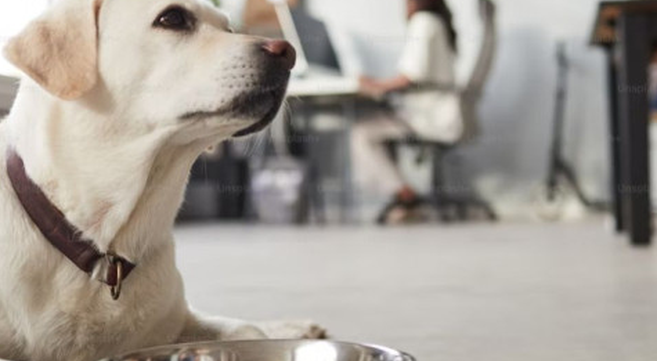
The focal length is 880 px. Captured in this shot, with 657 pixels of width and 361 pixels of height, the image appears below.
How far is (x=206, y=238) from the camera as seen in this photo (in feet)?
16.2

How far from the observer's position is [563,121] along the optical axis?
699 centimetres

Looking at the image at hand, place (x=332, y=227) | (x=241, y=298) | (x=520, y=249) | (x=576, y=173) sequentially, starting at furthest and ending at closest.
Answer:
(x=576, y=173) → (x=332, y=227) → (x=520, y=249) → (x=241, y=298)

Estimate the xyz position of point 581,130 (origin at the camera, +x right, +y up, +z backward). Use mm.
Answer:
(1993, 392, -6938)

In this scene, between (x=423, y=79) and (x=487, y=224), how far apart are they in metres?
1.07

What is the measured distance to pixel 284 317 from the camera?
191 cm

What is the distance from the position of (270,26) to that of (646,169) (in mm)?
4541

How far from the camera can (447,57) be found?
610cm

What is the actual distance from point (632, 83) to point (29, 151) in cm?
266

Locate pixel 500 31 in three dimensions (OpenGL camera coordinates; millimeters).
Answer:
(1388, 1207, -7168)

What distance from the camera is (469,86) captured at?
6074 mm

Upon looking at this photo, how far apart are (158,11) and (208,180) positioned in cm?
611

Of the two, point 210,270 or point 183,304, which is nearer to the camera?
point 183,304

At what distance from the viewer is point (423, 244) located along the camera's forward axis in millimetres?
4155

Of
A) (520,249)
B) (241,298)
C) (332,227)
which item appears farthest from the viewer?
(332,227)

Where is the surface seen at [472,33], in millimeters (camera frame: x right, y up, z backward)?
(1179, 1199, -7262)

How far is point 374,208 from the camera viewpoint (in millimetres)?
7310

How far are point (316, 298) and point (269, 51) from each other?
117 cm

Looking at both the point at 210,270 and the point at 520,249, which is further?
the point at 520,249

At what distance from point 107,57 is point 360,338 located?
0.72 meters

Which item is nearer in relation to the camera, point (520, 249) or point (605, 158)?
point (520, 249)

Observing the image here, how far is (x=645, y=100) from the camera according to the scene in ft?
11.0

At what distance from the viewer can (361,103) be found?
6430 mm
